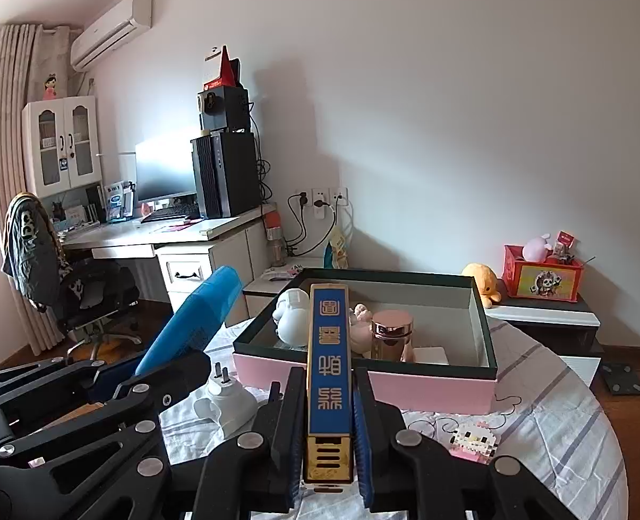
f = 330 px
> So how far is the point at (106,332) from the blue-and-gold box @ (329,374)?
84.1 inches
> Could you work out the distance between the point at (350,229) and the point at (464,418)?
49.6 inches
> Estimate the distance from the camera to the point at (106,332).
67.4 inches
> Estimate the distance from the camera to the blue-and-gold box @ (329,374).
4.0 inches
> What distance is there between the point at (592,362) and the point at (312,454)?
53.7 inches
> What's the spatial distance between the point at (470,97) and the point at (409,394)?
51.2 inches
